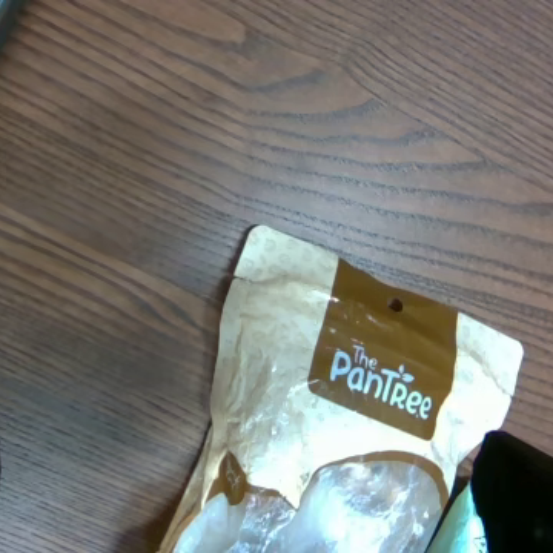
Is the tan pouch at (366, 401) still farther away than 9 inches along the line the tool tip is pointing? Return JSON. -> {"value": false}
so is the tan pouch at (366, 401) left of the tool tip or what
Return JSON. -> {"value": false}
